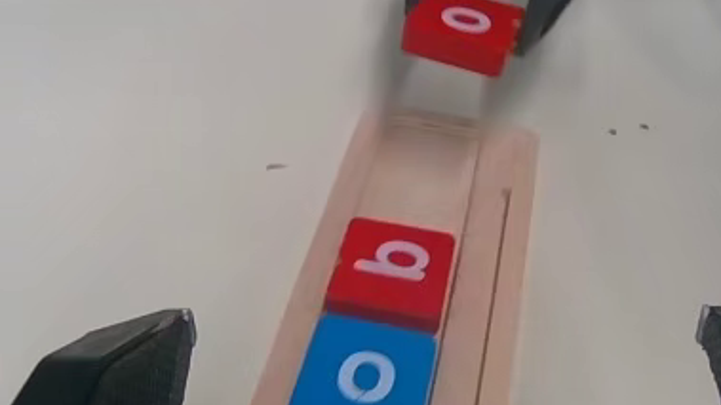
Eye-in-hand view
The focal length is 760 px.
- Which would need a smaller patch of clear table to be put down, the wooden tray at (453, 175) or the red block at (394, 267)?
- the red block
- With the red block at (394, 267) in the right hand and the wooden tray at (453, 175) in the left, each pinched across its width, which hand has the larger gap between its fingers, left arm or right arm?
- left arm
